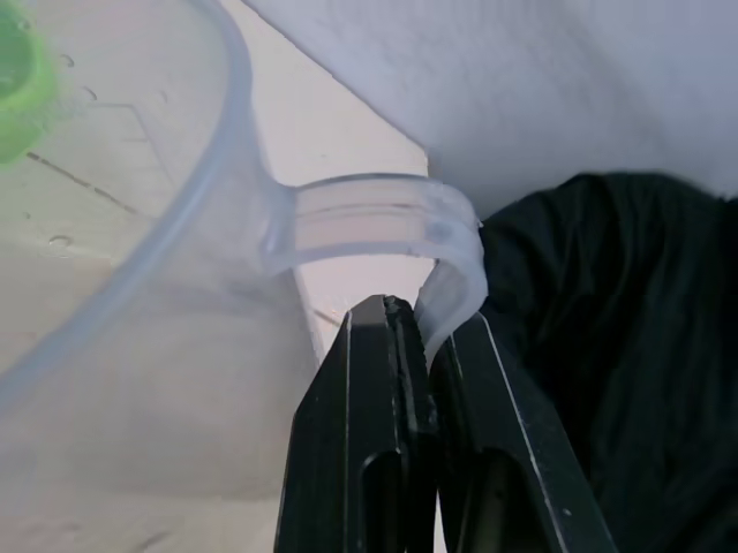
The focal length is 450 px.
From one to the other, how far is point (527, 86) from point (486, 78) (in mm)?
59

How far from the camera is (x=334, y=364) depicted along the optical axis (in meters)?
0.07

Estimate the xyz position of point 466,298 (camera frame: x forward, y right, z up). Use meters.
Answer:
(0.069, 0.015, -0.004)

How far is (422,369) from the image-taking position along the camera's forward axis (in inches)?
2.65

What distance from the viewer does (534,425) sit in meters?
0.06

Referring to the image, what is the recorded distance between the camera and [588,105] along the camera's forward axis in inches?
24.41

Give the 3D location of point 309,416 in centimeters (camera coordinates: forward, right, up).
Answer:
(6.1, -0.8, -1.9)

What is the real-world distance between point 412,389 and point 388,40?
1.879 ft

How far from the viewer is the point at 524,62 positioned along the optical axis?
0.58m

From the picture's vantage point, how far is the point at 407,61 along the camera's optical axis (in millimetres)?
572

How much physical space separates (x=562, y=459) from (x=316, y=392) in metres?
0.03

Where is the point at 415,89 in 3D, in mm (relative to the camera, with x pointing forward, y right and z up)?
(601, 62, 246)

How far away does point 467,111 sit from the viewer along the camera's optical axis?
629 mm

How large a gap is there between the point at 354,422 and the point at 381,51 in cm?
58.2

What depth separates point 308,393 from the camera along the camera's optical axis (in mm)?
65

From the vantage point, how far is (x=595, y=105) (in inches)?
24.40

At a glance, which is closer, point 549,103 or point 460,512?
point 460,512

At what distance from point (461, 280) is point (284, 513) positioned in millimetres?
40
